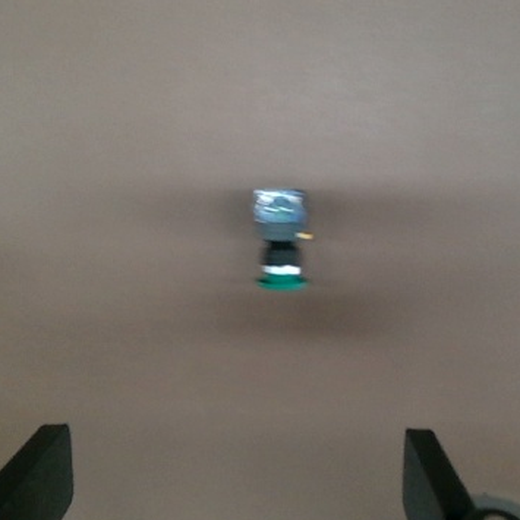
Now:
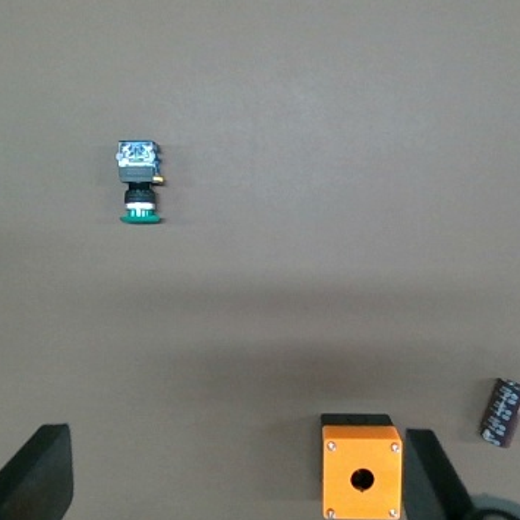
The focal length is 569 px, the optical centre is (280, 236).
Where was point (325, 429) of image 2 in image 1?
out of view
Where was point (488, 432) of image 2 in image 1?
out of view
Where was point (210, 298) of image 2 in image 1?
[360, 372]
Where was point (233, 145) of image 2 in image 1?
[396, 191]
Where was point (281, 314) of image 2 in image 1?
[447, 393]
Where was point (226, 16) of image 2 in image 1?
[393, 28]
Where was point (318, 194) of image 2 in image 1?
[501, 252]
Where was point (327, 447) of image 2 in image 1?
out of view
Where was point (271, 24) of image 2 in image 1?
[451, 37]
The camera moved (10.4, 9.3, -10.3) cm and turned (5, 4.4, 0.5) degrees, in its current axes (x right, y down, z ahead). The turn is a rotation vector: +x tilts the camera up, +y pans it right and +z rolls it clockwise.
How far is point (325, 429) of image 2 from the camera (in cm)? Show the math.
Same point in image 1: out of view, so can't triangulate
Depth ≈ 55.5 cm
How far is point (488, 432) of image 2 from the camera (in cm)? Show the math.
Same point in image 1: out of view, so can't triangulate
Depth ≈ 56.1 cm
